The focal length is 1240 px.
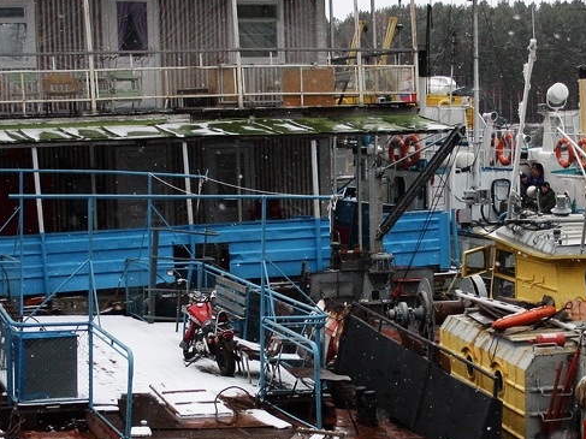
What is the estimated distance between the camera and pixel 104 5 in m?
26.3

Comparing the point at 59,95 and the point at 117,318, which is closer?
the point at 117,318

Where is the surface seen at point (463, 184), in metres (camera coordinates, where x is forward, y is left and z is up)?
(35.95, -4.99, 1.03)

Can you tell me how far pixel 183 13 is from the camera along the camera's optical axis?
1052 inches

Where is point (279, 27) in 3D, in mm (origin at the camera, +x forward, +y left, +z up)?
(27390, 269, 4195)

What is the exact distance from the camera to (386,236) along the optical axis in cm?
2563

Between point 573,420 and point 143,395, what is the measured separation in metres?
5.04

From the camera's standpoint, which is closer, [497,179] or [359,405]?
[359,405]

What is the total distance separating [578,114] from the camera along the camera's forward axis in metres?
36.8

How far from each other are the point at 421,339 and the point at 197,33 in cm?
1273

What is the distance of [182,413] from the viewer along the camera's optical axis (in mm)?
13986

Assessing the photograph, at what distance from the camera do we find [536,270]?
16613 millimetres

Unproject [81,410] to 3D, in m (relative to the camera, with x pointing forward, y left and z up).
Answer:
(14.51, 2.44, -2.22)

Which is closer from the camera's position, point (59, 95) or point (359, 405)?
point (359, 405)

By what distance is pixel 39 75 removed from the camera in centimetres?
2434

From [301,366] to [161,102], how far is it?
1034 cm

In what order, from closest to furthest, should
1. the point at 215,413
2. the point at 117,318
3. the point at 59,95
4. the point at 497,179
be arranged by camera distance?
the point at 215,413 < the point at 117,318 < the point at 59,95 < the point at 497,179

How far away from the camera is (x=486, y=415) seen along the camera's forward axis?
531 inches

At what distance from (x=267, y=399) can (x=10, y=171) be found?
7302 mm

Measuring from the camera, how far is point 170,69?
2418 cm

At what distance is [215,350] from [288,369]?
3.29 feet

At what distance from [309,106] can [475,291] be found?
7821 mm

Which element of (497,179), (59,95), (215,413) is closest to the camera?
(215,413)
